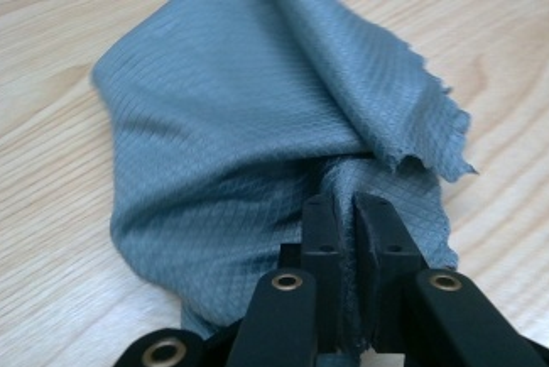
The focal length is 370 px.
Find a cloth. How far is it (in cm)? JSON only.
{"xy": [276, 105], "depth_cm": 11.5}
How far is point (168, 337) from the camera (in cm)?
6.0
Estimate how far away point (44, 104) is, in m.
0.141
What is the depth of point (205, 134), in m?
0.100
